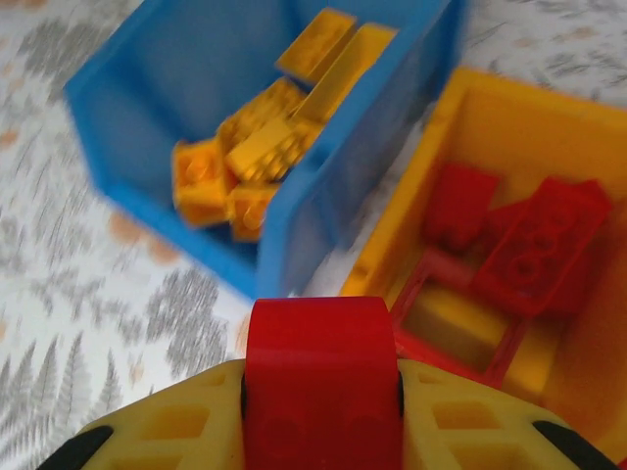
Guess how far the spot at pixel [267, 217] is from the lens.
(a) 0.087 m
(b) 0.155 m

(b) 0.155 m

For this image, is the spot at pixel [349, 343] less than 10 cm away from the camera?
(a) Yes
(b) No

(a) Yes

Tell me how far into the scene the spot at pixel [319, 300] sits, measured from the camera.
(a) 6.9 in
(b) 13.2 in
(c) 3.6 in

(c) 3.6 in

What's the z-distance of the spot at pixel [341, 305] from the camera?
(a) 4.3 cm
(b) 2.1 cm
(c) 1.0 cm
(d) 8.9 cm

(d) 8.9 cm

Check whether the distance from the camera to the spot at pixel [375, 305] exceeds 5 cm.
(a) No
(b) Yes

(b) Yes

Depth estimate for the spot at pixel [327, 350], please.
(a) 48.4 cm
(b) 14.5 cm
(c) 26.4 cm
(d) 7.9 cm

(d) 7.9 cm

